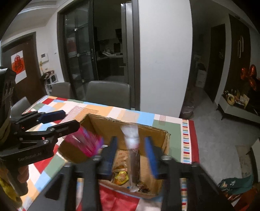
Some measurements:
From the camera, how far is the spot at pixel <112, 151>? Answer in meters.
=> 0.092 metres
Checking: how far is the spot at pixel <192, 78> from my camera right now? Answer in meters.
=> 2.691 metres
Which would the camera see as farther away: the spot at pixel <46, 106> or the spot at pixel <187, 128>?
=> The spot at pixel <46, 106>
What is the range offset of the spot at pixel <114, 84> behind the spot at pixel <182, 148>? Answer in meters.
=> 0.288 metres
Could you estimate how far the spot at pixel <101, 96> is from the camera? Answer in meters.
=> 0.669 metres
